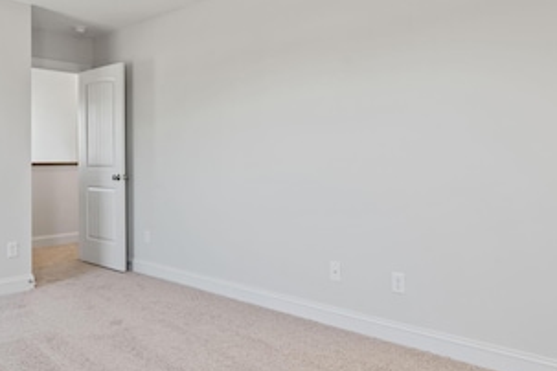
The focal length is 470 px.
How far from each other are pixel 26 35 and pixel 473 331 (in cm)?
391

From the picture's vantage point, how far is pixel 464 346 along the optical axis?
2795 millimetres

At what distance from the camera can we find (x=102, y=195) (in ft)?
15.3

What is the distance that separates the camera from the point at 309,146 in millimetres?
3356

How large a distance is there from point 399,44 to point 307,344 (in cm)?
190

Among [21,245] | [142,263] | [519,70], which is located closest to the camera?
[519,70]

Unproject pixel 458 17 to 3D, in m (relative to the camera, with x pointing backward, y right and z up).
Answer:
(-2.75, 0.98, 0.94)

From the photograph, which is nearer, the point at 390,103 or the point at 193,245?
the point at 390,103

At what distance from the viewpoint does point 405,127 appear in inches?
116

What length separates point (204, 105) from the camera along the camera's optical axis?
13.0ft

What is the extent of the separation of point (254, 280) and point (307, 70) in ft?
5.41

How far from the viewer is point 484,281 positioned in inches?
108

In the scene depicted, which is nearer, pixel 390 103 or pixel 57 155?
pixel 390 103

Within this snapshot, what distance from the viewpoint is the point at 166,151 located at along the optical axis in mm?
4284

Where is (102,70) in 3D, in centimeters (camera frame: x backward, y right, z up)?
(-452, -181, 117)

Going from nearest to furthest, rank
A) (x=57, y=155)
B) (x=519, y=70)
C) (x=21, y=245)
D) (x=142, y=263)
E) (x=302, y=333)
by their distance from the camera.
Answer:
(x=519, y=70), (x=302, y=333), (x=21, y=245), (x=142, y=263), (x=57, y=155)

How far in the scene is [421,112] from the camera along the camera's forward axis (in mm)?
2890

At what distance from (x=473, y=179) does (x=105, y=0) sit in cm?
311

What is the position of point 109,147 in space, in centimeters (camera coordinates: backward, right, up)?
(-455, -174, 39)

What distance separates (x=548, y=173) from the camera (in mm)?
2545

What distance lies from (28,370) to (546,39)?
3136 millimetres

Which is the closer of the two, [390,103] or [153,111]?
[390,103]

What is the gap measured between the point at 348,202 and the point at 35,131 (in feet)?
16.7
